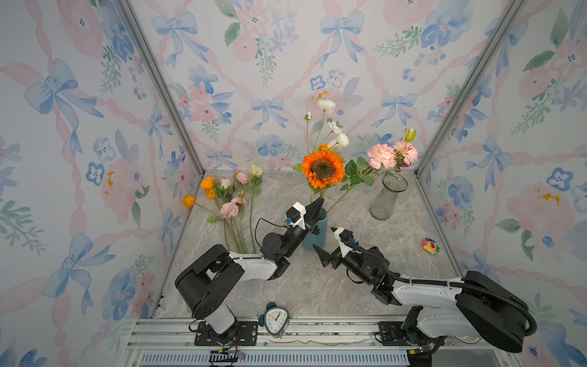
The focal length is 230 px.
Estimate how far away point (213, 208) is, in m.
1.084
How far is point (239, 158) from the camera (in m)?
1.210
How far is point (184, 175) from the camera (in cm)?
111.9
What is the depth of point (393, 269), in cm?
90.5
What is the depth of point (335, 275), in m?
0.885
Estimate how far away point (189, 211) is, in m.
1.131
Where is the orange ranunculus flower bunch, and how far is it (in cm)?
(207, 183), 111.3 cm
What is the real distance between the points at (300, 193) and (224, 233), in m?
0.407
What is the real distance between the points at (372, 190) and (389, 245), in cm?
30.6
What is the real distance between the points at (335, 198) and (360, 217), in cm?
15.3
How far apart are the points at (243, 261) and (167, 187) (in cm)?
63.6
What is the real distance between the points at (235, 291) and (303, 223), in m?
0.424
